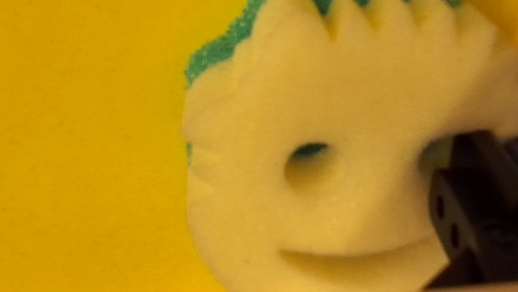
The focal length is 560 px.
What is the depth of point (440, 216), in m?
0.14
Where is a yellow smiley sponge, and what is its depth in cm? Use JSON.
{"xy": [358, 69], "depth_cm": 13.7}
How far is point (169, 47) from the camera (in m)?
0.16
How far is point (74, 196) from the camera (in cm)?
18.5
